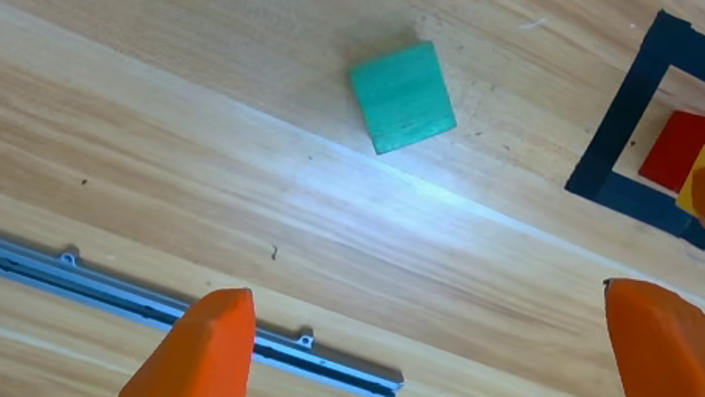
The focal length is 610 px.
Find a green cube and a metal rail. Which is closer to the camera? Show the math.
Green cube: pixel (400, 89), depth ≈ 27.5 cm
Metal rail: pixel (62, 275), depth ≈ 32.0 cm
Depths: 27.5 < 32.0
Closer to the camera: green cube
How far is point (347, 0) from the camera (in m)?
0.297
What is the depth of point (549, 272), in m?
0.364
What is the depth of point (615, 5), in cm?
31.0
